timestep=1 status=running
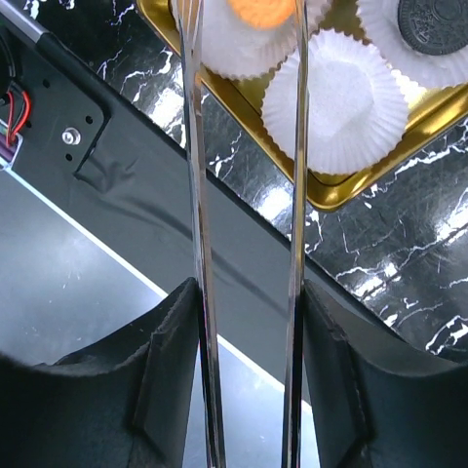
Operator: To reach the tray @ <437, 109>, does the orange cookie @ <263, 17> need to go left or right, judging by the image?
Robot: right
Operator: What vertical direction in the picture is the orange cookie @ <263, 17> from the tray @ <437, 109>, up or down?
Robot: up
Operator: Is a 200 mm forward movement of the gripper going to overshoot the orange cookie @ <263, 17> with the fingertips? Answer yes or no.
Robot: yes
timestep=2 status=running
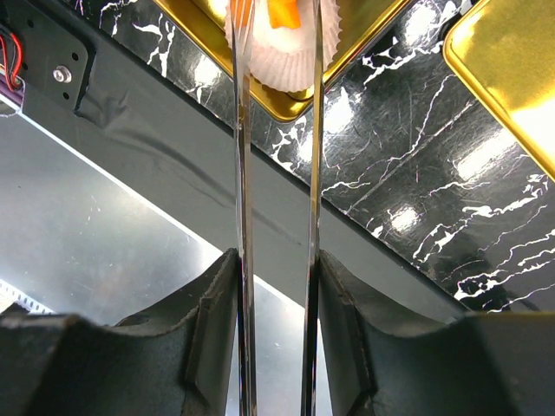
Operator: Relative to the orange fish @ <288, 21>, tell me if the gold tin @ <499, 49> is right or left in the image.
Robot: right
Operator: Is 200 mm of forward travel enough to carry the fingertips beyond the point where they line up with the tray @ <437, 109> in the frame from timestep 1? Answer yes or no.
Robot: yes
